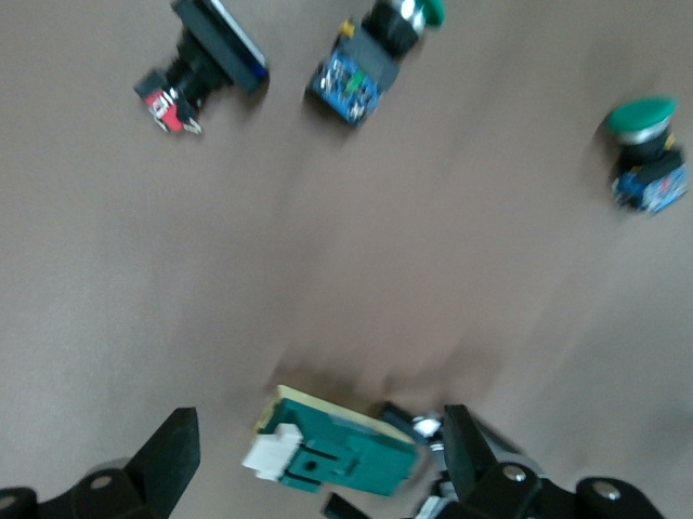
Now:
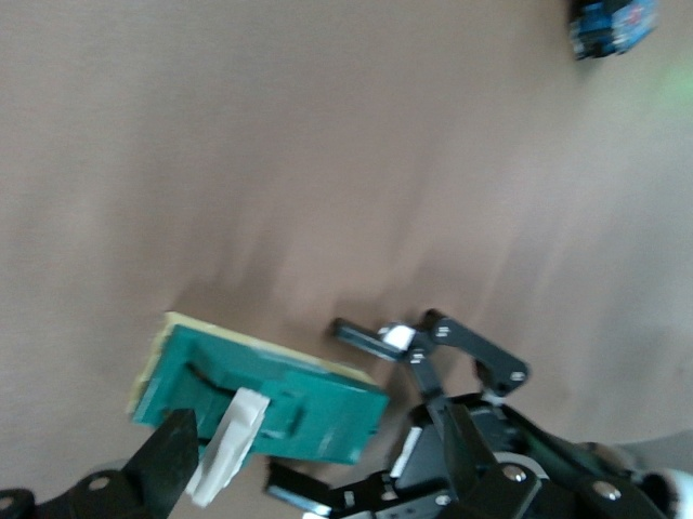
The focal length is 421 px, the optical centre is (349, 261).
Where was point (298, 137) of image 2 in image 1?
[374, 278]
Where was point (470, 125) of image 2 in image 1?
[510, 262]
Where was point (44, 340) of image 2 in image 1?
[208, 395]
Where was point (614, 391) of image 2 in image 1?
[638, 466]
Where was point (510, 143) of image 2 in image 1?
[545, 272]
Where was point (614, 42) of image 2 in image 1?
[646, 203]
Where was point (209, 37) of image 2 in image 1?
[322, 223]
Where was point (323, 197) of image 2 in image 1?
[387, 315]
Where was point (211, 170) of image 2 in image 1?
[314, 301]
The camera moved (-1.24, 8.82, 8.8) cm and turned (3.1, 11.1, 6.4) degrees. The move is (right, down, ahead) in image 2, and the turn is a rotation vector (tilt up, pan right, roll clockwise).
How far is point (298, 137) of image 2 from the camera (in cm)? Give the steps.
Same point in image 1: (374, 278)
Lens distortion: small
With the camera's turn undone = (374, 278) rotated by (-3.1, -11.1, -6.4) degrees = (295, 303)
Parallax in y = 303 − 137 = 166 px
Pixels from centre = 303 − 261 = 42 px
Depth = (focal length × move down − pixels from centre × move ahead) ÷ parallax = (421 × 8.82 − 42 × 8.8) ÷ 166 = (3713.22 − 369.6) ÷ 166 = 3343.62 ÷ 166 = 20.1 cm
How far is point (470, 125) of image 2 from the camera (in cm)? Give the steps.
Same point in image 1: (510, 262)
Lens distortion: small
With the camera's turn undone = (510, 262) rotated by (-3.1, -11.1, -6.4) degrees = (423, 272)
Parallax in y = 272 − 125 = 147 px
Pixels from centre = 272 − 261 = 11 px
Depth = (focal length × move down − pixels from centre × move ahead) ÷ parallax = (421 × 8.82 − 11 × 8.8) ÷ 147 = (3713.22 − 96.8) ÷ 147 = 3616.42 ÷ 147 = 24.6 cm
